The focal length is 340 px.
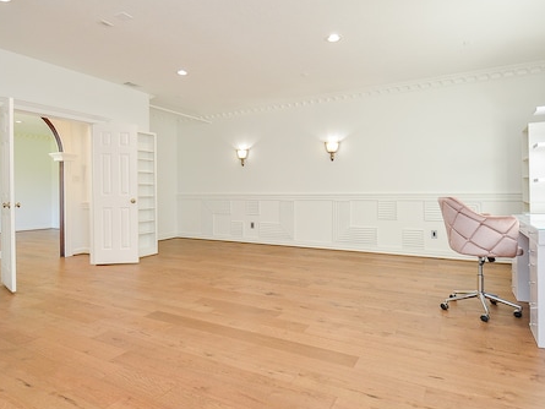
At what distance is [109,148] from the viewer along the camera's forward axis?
507 centimetres

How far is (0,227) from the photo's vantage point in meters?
3.73

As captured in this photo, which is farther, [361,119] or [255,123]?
[255,123]

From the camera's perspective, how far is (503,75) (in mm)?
4943

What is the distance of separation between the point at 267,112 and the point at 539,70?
4295 millimetres

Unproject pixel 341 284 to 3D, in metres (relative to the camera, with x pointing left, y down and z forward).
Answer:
(-0.78, 0.92, 3.87)

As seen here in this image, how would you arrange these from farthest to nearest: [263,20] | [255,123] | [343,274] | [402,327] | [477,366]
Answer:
1. [255,123]
2. [343,274]
3. [263,20]
4. [402,327]
5. [477,366]

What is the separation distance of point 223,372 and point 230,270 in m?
2.67

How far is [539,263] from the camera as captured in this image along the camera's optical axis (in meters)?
2.32

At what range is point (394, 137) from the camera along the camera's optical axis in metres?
5.66

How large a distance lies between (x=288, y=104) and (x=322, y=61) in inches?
81.0

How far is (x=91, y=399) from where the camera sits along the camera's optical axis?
169 cm

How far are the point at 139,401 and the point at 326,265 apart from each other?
3518mm

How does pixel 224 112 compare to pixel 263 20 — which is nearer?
pixel 263 20

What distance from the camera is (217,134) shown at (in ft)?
24.3

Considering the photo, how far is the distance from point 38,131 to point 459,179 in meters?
10.2

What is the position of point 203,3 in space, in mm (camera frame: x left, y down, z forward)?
(635, -1852, 3070)

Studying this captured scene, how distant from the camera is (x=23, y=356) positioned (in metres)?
2.13

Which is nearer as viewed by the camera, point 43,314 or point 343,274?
point 43,314

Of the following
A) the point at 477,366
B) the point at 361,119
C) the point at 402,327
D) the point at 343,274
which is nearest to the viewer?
the point at 477,366

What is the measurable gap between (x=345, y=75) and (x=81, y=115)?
3.95 m

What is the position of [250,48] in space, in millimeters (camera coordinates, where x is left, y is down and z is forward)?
(274, -1894, 4070)

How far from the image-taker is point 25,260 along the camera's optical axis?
5.28 m
